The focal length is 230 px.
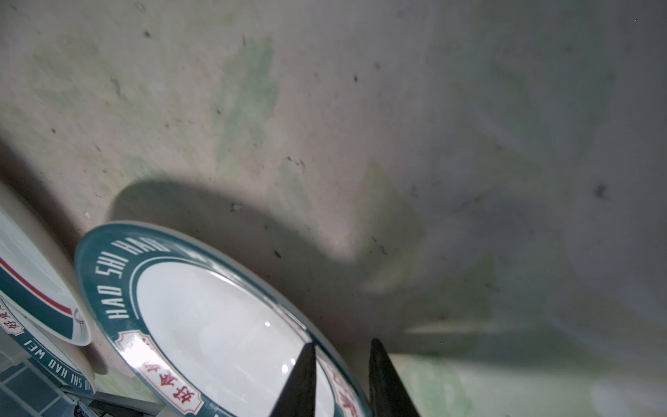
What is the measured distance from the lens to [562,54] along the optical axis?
4.4 centimetres

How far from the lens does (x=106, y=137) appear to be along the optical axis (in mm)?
99

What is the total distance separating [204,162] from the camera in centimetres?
8.6

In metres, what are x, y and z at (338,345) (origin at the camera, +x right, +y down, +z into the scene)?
(0.000, 0.054, 0.107)

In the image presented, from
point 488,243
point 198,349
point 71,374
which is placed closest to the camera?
point 488,243

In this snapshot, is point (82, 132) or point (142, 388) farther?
point (142, 388)

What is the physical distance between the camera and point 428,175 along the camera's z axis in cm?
6.2

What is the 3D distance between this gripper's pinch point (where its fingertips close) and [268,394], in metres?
0.079

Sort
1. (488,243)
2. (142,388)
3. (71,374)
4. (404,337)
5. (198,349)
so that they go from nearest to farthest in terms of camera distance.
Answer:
(488,243)
(404,337)
(198,349)
(142,388)
(71,374)

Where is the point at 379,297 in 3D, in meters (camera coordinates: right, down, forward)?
(0.015, 0.027, 0.086)

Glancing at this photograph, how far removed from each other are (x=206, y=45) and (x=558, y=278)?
0.114 meters

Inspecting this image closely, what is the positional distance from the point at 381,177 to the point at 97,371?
452 millimetres

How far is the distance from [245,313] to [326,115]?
9.6 cm

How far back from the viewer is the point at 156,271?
0.118 metres

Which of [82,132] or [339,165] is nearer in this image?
[339,165]

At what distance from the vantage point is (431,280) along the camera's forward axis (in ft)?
0.248

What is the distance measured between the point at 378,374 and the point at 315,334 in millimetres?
24

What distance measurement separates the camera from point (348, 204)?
0.241 ft

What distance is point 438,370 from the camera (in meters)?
0.092

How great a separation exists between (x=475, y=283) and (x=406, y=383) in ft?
0.193

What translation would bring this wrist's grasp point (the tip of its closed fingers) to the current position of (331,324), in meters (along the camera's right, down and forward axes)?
(-0.002, -0.007, 0.008)

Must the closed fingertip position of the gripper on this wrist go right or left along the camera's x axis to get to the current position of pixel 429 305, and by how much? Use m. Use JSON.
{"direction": "right", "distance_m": 0.032}

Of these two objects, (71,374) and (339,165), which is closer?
(339,165)

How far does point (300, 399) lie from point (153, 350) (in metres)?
0.144

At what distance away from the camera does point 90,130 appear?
0.100 meters

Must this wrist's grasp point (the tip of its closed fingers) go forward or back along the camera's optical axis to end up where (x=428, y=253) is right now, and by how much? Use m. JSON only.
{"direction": "back", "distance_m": 0.023}

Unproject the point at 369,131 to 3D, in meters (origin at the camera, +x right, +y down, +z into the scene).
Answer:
(0.008, -0.021, 0.062)
